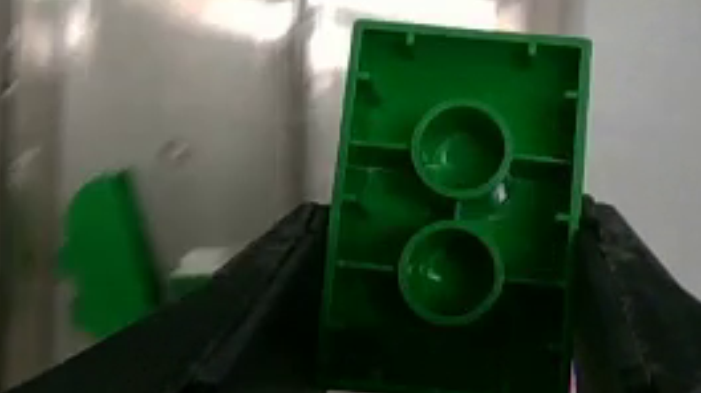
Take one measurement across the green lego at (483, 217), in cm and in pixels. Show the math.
Physical size ~ 3.1 cm
Opposite edges: (333, 205), (577, 225)
Size in the image = sqrt((577 - 333)**2 + (225 - 205)**2) = 245 px
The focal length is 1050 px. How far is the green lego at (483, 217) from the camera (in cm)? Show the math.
Depth = focal length * physical size / size in the image = 1050 * 3.1 / 245 = 13.3 cm
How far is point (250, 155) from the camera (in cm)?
36.0
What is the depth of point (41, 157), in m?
0.345
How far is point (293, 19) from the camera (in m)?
0.365
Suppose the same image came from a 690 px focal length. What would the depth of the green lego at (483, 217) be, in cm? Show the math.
Depth = focal length * physical size / size in the image = 690 * 3.1 / 245 = 8.7 cm
